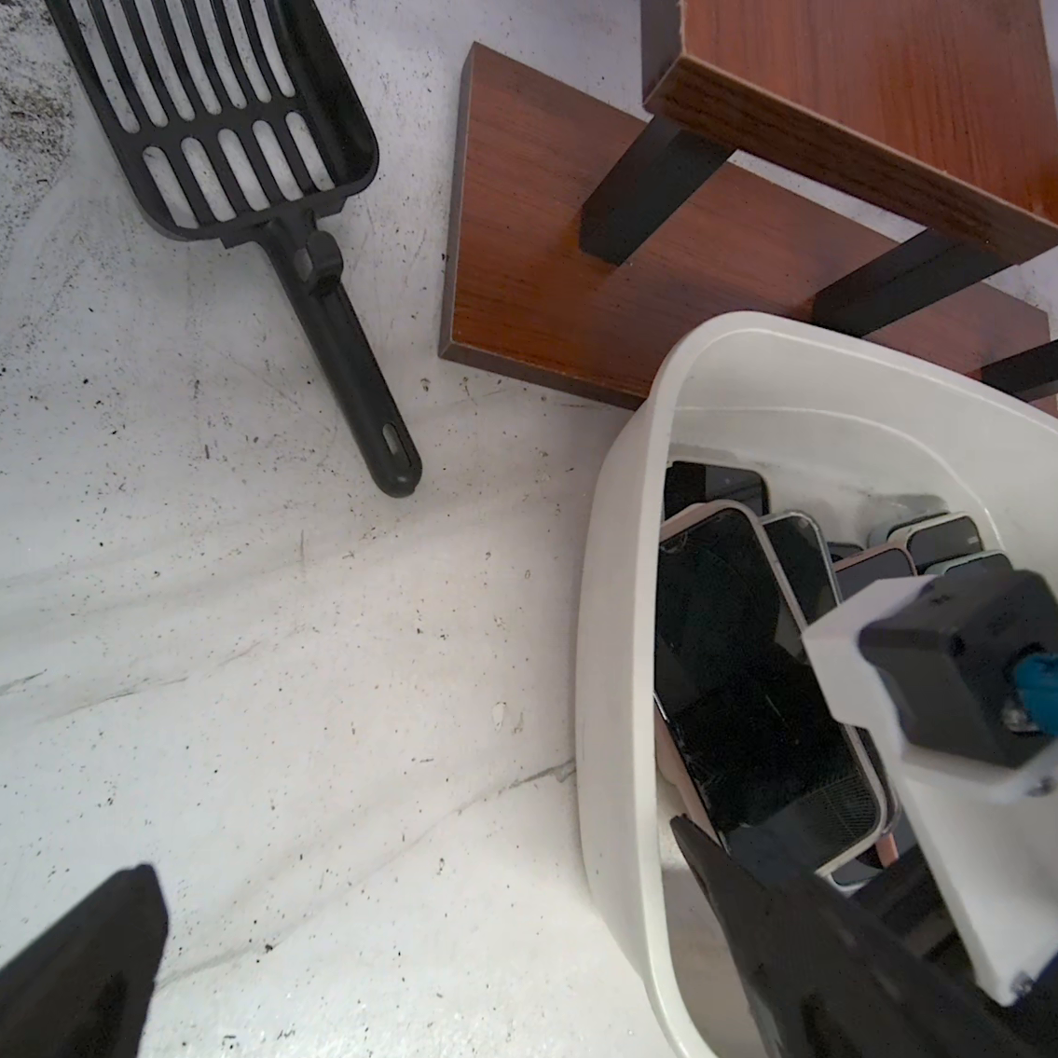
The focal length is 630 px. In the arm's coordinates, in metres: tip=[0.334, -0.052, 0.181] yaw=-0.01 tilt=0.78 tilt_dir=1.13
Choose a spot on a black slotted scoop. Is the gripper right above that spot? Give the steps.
Black slotted scoop: at (217, 83)
Where the gripper would land: (314, 783)
Gap right in the picture ≈ -0.058 m
Gap up in the picture ≈ 0.264 m
Picture right, in the arm's axes = (cos(yaw), sin(yaw)) = (cos(-0.01), sin(-0.01)) = (1.000, -0.010)
Picture up, in the arm's axes = (-sin(yaw), cos(yaw)) = (0.010, 1.000)
Move = gap right × picture right + gap up × picture up = -0.058 × (1.000, -0.010) + 0.264 × (0.010, 1.000) = (-0.055, 0.265) m
Goal = tip + move = (0.334, -0.052) + (-0.055, 0.265) = (0.279, 0.213) m
Length of the move = √((-0.055)² + 0.265²) = 0.271 m
Lined up (within 0.02 m)? 0.271 ≥ 0.02, so no
